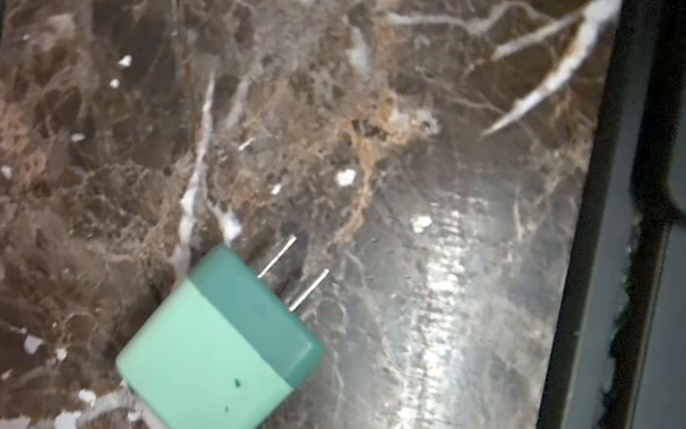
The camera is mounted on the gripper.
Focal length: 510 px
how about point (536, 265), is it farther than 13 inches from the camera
no
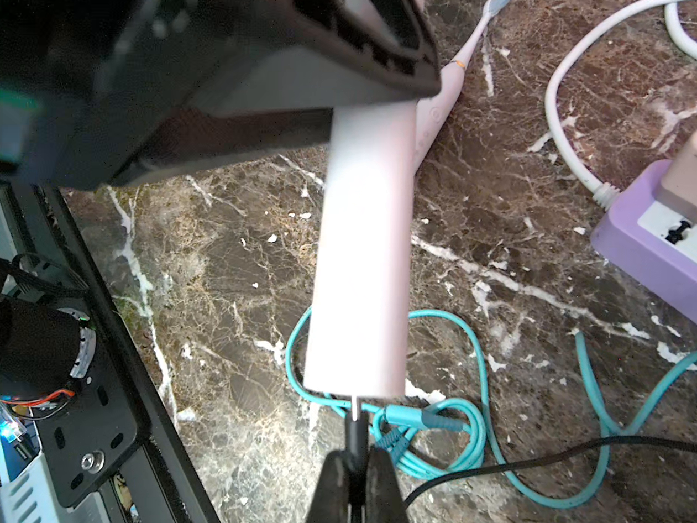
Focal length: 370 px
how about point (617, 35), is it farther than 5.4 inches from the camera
yes
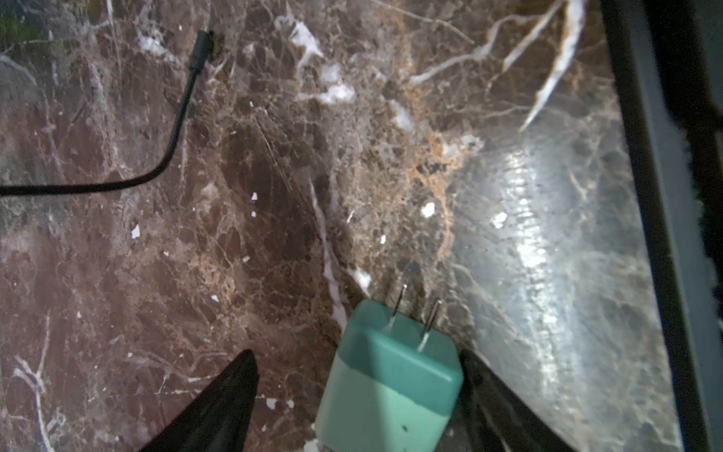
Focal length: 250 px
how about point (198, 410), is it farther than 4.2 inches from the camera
no
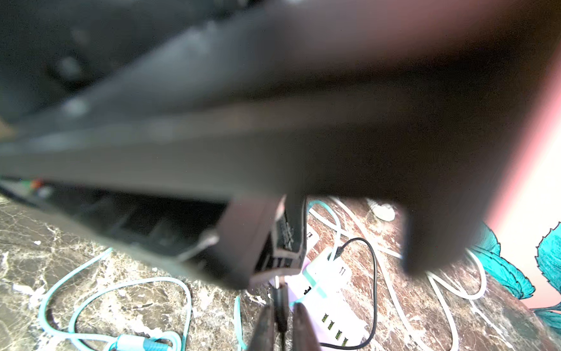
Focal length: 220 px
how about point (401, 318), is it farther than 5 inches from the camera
yes
